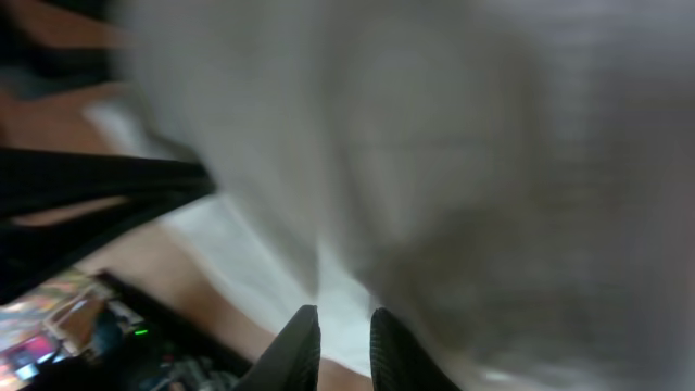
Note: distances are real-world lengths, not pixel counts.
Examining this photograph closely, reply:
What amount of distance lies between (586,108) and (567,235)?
0.141 feet

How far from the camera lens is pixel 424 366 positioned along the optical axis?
6.1cm

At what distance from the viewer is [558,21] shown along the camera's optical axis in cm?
9.5

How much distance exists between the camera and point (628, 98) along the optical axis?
95 millimetres

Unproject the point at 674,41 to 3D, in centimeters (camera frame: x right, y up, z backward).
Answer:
(8.1, 3.7, -8.6)

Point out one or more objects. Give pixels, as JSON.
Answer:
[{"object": "white T-shirt", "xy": [436, 141]}]

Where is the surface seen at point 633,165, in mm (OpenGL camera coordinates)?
(84, 8, -102)

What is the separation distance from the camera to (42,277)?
110mm

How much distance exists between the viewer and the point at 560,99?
10.4 centimetres

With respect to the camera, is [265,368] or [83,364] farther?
[83,364]

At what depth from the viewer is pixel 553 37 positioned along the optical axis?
9.8cm

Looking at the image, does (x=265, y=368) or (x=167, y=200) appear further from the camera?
(x=167, y=200)

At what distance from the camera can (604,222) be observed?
11.2 cm

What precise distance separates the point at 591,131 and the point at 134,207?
5.88 inches

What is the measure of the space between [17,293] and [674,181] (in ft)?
0.642

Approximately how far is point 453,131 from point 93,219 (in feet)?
0.417

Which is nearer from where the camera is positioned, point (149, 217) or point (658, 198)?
point (658, 198)

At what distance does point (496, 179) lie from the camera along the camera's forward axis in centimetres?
12.4
